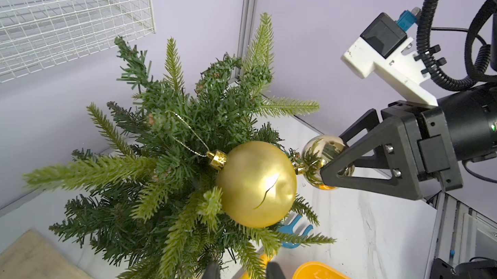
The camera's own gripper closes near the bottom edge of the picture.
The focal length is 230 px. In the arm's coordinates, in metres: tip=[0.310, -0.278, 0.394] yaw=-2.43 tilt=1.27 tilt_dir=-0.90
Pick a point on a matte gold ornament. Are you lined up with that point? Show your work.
Matte gold ornament: pixel (256, 184)
Where the gripper would land if it went straight down: below the picture
Offset right in the picture ≈ 0.008 m
Offset up in the picture ≈ 0.055 m
Picture right, in the arm's axes = (cos(yaw), sin(yaw)) = (cos(-2.43), sin(-2.43)) = (-0.757, -0.653)
Picture up, in the arm's axes = (-sin(yaw), cos(yaw)) = (0.653, -0.757)
Move = offset right × picture right + offset up × picture up = 0.008 × (-0.757, -0.653) + 0.055 × (0.653, -0.757) = (0.030, -0.047) m
Target = tip + move = (0.310, -0.278) + (0.030, -0.047) = (0.340, -0.325) m
Distance to move = √(0.030² + (-0.047)²) = 0.056 m
Lined up (within 0.02 m)? 0.056 ≥ 0.02, so no
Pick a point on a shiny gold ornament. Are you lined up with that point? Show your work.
Shiny gold ornament: pixel (318, 155)
Where the gripper would land if it went straight down: below the picture
Offset right in the picture ≈ 0.089 m
Offset up in the picture ≈ 0.142 m
Picture right, in the arm's axes = (cos(yaw), sin(yaw)) = (cos(-2.43), sin(-2.43)) = (-0.757, -0.653)
Picture up, in the arm's axes = (-sin(yaw), cos(yaw)) = (0.653, -0.757)
Move = offset right × picture right + offset up × picture up = 0.089 × (-0.757, -0.653) + 0.142 × (0.653, -0.757) = (0.025, -0.166) m
Target = tip + move = (0.310, -0.278) + (0.025, -0.166) = (0.335, -0.444) m
Distance to move = √(0.025² + (-0.166)²) = 0.168 m
Lined up (within 0.02 m)? 0.168 ≥ 0.02, so no
